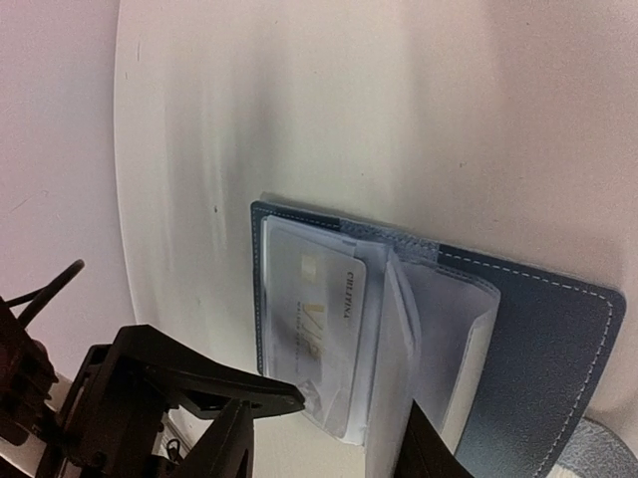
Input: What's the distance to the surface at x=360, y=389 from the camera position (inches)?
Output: 4.9 inches
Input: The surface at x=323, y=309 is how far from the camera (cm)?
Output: 13.0 centimetres
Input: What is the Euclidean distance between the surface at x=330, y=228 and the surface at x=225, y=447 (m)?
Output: 0.084 metres
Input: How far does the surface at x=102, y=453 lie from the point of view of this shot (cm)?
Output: 9.9 centimetres
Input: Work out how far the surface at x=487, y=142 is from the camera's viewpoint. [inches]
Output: 3.4 inches
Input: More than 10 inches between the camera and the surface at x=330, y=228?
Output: no
